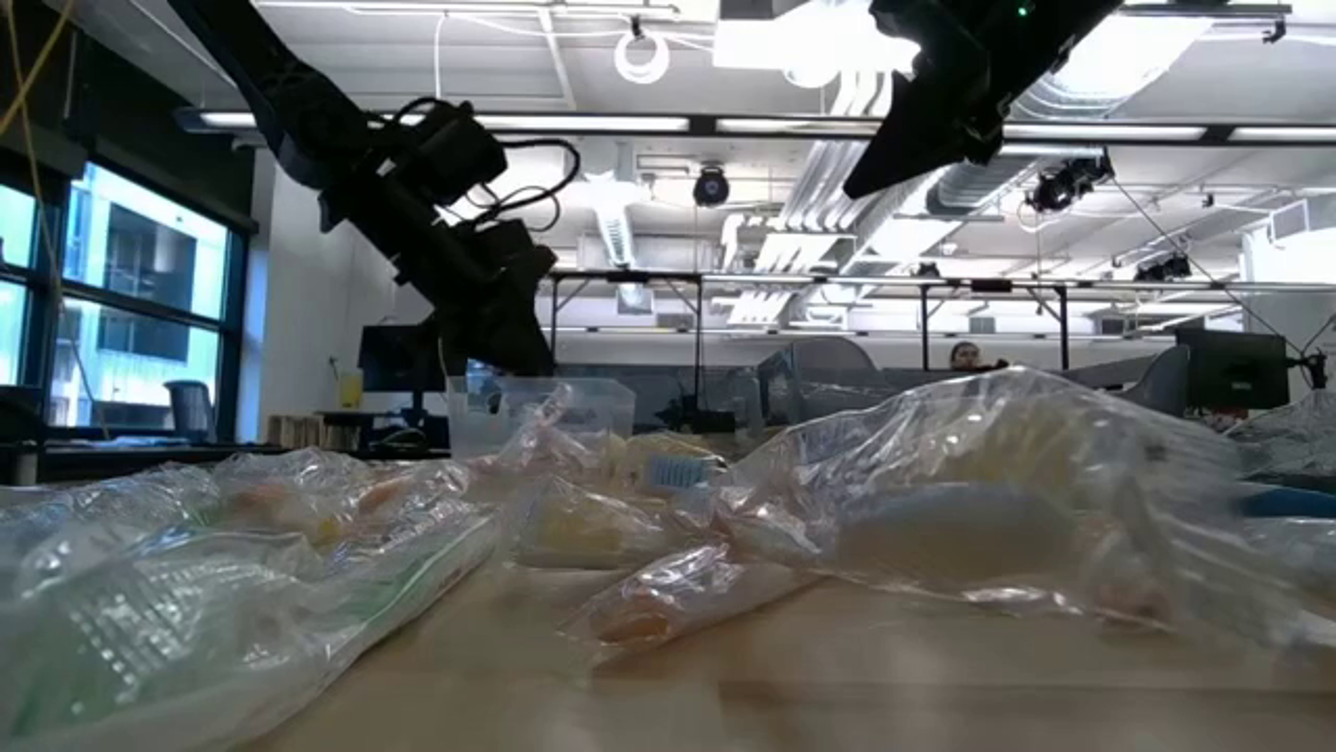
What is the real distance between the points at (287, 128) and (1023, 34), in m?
0.480
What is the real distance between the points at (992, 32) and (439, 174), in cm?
40.2
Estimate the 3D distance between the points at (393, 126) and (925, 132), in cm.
38.2
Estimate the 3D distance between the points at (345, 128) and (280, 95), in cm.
4.4
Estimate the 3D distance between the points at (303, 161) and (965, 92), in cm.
44.4
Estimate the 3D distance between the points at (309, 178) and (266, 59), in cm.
8.3
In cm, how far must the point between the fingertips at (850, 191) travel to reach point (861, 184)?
1.1
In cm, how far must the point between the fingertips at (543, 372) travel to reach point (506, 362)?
3.4
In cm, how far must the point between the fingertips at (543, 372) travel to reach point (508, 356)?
3.5
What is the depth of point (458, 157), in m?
0.555
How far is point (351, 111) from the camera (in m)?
0.500
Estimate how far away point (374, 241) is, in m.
0.535
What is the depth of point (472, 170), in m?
0.567
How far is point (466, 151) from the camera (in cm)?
55.9
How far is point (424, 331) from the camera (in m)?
0.604
